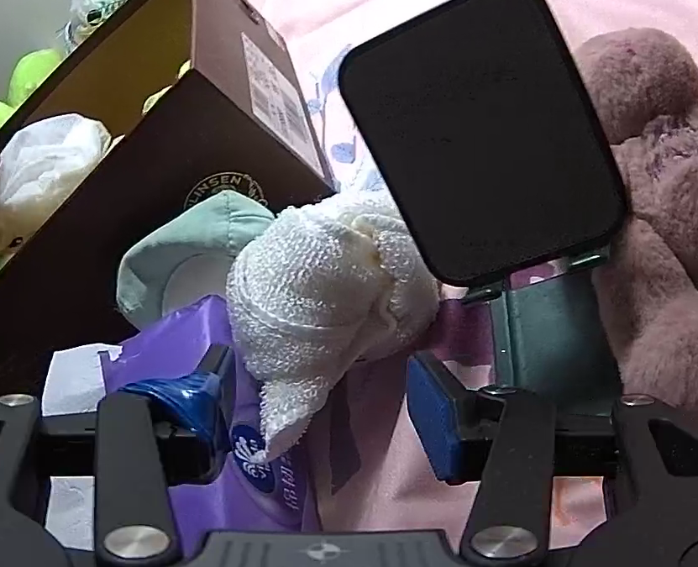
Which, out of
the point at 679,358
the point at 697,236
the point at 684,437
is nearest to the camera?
the point at 684,437

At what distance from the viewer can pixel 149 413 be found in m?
0.089

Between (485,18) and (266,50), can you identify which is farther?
(266,50)

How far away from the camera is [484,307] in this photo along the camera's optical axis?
0.256m

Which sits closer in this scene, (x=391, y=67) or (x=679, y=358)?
(x=679, y=358)

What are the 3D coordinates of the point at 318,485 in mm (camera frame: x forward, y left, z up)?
(268, 13, -90)

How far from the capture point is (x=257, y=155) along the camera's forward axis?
314 mm

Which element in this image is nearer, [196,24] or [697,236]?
[697,236]

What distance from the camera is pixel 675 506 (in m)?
0.062

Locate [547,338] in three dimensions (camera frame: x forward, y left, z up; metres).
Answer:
(0.234, -0.076, -0.022)

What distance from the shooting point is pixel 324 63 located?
427 mm

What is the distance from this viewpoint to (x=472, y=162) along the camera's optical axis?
186mm

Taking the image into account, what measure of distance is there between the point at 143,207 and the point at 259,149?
68 mm

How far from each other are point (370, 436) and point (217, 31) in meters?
0.235

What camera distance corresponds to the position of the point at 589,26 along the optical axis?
0.286 meters

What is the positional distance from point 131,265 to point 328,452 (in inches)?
5.23

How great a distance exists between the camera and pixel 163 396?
0.099m

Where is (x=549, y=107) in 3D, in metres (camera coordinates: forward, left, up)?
(0.170, -0.059, 0.050)

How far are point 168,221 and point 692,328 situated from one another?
0.257m

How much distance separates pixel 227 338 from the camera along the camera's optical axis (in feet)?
0.877

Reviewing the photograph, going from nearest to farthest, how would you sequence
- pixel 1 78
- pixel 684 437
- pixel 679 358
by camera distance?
pixel 684 437 → pixel 679 358 → pixel 1 78

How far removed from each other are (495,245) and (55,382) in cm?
21.0

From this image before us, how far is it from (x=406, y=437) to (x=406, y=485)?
1.9 centimetres
